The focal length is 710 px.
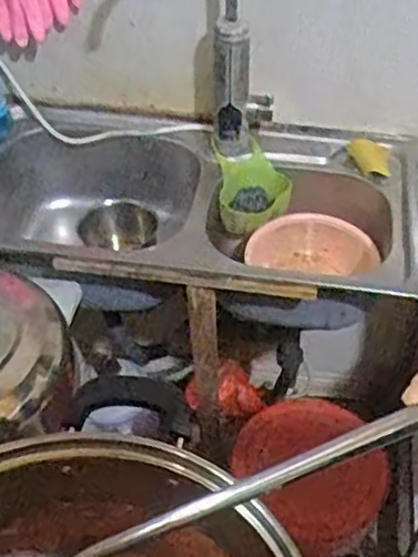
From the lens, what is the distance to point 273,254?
128.9 centimetres

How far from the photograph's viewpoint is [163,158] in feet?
4.254

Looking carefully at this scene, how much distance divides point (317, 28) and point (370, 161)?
0.336m

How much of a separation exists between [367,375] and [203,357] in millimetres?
675

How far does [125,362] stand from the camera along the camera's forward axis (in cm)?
148.5

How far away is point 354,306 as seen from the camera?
43.80 inches

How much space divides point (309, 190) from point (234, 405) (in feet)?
1.784

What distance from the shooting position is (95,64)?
125.0cm

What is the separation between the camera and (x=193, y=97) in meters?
1.278

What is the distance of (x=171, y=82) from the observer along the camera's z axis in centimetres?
126.6

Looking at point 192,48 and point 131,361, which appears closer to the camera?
point 192,48

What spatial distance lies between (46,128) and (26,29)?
178mm

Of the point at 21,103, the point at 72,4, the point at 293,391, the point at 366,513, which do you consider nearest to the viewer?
the point at 72,4

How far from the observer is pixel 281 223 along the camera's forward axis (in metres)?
1.233

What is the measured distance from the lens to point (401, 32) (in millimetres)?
1307

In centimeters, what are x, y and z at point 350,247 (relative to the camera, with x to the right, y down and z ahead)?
(24.7, -5.2, 122.9)

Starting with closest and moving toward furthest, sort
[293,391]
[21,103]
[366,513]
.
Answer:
[21,103]
[366,513]
[293,391]

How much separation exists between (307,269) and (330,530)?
0.576 metres

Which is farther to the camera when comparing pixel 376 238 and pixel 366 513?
pixel 366 513

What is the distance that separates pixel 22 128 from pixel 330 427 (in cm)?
82.8

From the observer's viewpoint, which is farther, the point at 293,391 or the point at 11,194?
the point at 293,391

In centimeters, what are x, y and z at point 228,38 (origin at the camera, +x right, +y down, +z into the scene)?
(3.3, -35.2, 109.3)

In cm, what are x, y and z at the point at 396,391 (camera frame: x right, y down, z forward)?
(45.7, 27.4, 168.8)
